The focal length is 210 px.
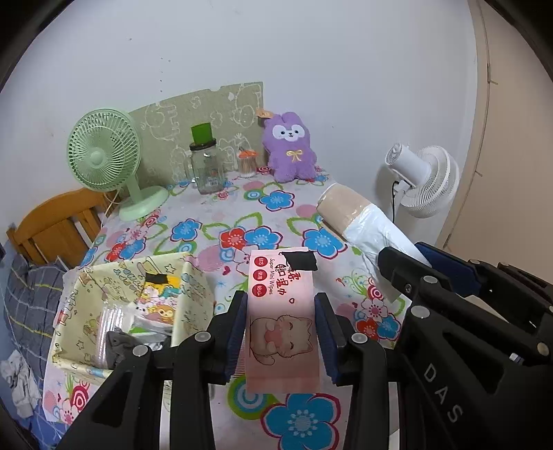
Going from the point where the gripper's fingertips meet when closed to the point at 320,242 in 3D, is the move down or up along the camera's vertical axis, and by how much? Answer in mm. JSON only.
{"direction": "up", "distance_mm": 34}

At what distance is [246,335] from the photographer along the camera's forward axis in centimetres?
10.9

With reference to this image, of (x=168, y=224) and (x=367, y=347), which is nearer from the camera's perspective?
(x=367, y=347)

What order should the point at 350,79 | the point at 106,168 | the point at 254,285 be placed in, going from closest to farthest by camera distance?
the point at 254,285 → the point at 106,168 → the point at 350,79

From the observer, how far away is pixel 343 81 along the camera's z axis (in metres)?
0.524

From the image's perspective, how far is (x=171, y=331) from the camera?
19.0cm

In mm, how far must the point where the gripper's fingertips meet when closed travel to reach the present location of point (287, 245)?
248

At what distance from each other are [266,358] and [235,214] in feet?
1.276

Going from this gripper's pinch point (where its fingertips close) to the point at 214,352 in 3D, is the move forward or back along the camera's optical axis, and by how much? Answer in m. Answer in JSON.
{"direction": "back", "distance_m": 0.059}

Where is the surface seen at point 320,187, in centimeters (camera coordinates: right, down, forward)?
(10.8, -14.2, 53.7)

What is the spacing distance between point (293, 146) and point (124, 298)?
518 millimetres

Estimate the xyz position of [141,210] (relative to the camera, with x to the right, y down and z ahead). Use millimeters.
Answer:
(-376, -87, 493)

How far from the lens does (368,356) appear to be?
63mm

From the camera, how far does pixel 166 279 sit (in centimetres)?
23.1

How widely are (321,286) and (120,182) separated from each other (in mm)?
514

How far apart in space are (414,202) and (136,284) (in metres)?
0.794

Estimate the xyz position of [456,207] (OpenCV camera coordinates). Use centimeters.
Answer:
(102.5, -19.7, 89.6)

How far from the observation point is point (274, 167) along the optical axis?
1.821 feet

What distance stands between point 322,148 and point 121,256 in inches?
26.87

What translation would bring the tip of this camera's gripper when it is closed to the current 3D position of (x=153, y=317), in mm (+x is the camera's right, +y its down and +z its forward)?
(-127, 43, 50)

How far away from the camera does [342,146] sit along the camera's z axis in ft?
2.232

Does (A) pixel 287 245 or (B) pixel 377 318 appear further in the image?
(A) pixel 287 245

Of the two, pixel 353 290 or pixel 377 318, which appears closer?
pixel 377 318

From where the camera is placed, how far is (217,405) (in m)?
0.182

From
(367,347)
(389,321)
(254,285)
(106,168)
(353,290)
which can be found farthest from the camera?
(106,168)

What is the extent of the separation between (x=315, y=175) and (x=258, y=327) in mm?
528

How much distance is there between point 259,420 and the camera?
170mm
